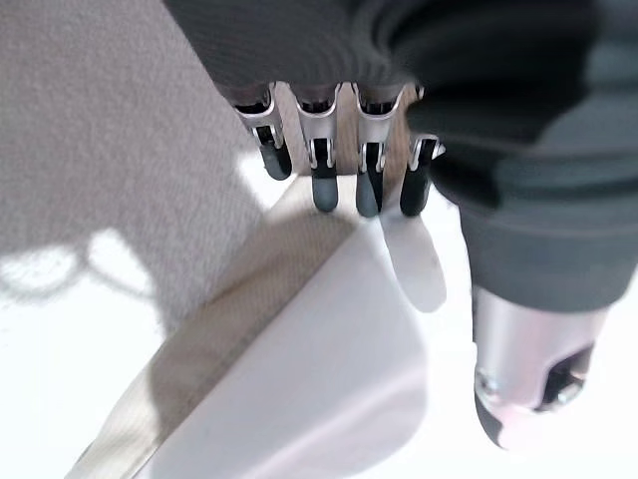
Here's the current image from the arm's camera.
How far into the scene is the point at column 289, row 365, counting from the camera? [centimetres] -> That's 16.6 centimetres.
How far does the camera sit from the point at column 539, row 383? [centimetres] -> 9.7 centimetres, roughly.
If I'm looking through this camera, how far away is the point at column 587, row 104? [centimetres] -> Approximately 4.5 centimetres.
